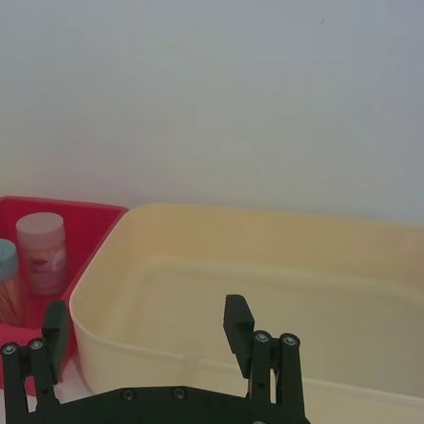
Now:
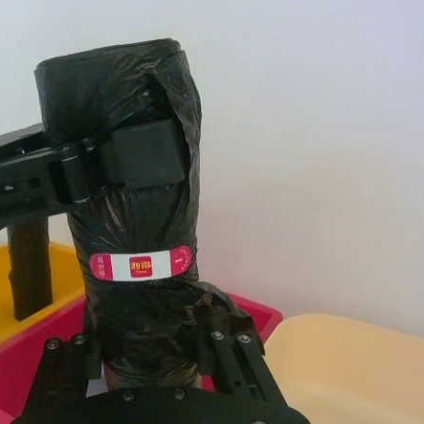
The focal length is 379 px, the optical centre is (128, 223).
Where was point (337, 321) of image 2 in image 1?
[167, 206]
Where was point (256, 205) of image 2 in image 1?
[101, 128]
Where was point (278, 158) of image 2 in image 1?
[113, 86]
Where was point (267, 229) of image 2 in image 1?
[112, 147]
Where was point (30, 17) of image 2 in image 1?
out of view
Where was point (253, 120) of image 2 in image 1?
[88, 55]
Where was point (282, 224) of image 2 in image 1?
[123, 142]
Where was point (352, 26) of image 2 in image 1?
out of view
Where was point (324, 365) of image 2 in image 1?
[162, 240]
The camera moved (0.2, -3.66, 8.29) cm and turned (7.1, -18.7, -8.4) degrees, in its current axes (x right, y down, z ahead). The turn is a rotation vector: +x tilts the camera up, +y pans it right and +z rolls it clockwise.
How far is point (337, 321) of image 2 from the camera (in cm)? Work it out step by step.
In image 1: (167, 206)
Lens distortion: small
With the camera's turn undone = (167, 206) rotated by (-7.1, 18.7, 8.4) degrees = (300, 270)
Shift in y = 270 − 321 = -51 px
Pixels from centre = 270 − 223 = 47 px
Depth = (focal length × move down − pixels from centre × move ahead) / shift = (379 × (-3.66) − 47 × 8.29) / (-51) = (-1387.14 − 389.63) / (-51) = -1776.77 / (-51) = 34.8 cm
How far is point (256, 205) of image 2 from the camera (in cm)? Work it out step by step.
In image 1: (101, 128)
Lens distortion: small
With the camera's turn undone = (101, 128) rotated by (-7.1, 18.7, 8.4) degrees = (237, 181)
Shift in y = 181 − 205 = -24 px
Pixels from centre = 181 − 223 = -42 px
Depth = (focal length × move down − pixels from centre × move ahead) / shift = (379 × (-3.66) − (-42) × 8.29) / (-24) = (-1387.14 − (-348.18)) / (-24) = -1038.96 / (-24) = 43.3 cm
